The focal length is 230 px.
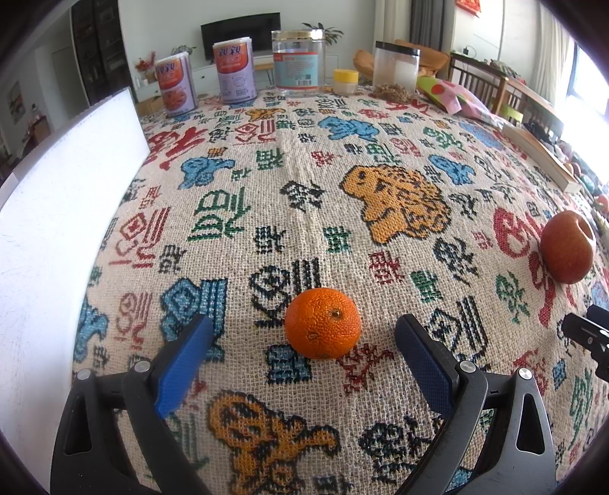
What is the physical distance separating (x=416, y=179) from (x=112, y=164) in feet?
0.967

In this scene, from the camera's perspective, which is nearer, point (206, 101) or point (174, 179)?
point (174, 179)

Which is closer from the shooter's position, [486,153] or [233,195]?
[233,195]

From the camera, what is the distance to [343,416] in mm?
85

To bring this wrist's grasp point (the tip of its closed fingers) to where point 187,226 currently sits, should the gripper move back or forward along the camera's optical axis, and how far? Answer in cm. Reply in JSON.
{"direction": "forward", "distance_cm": 2.8}

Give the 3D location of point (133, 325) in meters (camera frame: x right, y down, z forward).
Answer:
(-0.103, 0.045, 0.112)

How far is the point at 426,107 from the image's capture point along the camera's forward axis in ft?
1.097

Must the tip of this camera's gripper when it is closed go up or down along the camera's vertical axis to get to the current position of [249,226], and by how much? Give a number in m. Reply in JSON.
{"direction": "up", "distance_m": 0.052}

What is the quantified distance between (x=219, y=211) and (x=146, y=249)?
0.209 ft

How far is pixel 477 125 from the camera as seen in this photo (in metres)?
0.317

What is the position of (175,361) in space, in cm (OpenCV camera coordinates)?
(-4.5, 3.9, 6.9)

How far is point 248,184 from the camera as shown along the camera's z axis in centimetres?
18.5

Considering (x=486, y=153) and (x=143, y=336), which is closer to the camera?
(x=143, y=336)

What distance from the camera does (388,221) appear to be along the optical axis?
0.154 meters

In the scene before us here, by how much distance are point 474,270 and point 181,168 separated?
27.1 cm

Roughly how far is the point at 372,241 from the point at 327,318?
7.2 cm

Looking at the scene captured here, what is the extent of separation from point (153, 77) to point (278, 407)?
10.465 ft

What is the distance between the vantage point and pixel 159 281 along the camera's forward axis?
0.428 feet

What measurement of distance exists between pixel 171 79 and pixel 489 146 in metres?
0.536

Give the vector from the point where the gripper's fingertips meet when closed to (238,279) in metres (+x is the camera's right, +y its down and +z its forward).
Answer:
(-0.036, -0.019, 0.001)

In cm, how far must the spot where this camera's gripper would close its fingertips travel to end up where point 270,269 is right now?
3.1

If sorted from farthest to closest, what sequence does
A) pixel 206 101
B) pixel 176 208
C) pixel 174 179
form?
pixel 206 101 → pixel 174 179 → pixel 176 208

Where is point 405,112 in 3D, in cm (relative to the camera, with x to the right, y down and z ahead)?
(17.0, -22.8, 30.7)

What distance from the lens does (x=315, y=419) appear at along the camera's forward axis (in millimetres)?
85

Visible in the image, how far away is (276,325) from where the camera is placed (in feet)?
0.376

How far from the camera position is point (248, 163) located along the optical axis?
204 millimetres

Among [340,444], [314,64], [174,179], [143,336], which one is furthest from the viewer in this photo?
[314,64]
